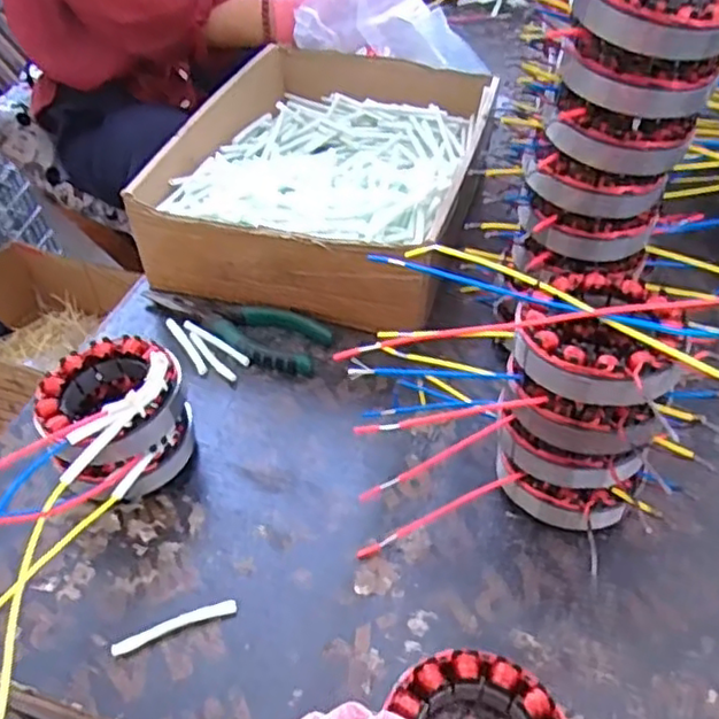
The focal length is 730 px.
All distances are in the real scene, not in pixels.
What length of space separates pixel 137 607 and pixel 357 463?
15.7 centimetres

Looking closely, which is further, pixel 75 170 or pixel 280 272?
pixel 75 170

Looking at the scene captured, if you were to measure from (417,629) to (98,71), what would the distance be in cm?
80.0

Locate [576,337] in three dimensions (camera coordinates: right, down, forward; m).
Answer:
(0.127, -0.013, 0.429)

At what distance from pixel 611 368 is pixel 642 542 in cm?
13.9

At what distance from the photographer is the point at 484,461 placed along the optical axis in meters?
0.477

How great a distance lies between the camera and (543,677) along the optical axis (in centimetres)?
37.7

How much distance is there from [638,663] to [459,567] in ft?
0.340

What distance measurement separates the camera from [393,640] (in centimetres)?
39.1

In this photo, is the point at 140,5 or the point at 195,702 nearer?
the point at 195,702

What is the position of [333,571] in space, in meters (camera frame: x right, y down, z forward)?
(-0.015, 0.122, 0.420)

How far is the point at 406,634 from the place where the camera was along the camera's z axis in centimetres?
39.3

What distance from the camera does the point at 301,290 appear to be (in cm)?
54.8

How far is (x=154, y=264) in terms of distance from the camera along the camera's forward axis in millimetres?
582

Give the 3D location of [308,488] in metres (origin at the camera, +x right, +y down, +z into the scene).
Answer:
(-0.032, 0.082, 0.462)

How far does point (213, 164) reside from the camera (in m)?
0.608

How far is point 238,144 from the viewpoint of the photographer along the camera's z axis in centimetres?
68.4

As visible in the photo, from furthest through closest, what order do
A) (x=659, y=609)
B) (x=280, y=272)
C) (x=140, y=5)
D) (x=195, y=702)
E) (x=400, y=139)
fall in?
1. (x=140, y=5)
2. (x=400, y=139)
3. (x=280, y=272)
4. (x=659, y=609)
5. (x=195, y=702)

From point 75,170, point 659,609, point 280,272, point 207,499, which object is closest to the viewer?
point 659,609

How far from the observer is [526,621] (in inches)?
15.69

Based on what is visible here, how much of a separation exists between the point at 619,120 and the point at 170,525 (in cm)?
35.4

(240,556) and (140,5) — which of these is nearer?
(240,556)

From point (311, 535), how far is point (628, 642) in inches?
7.26
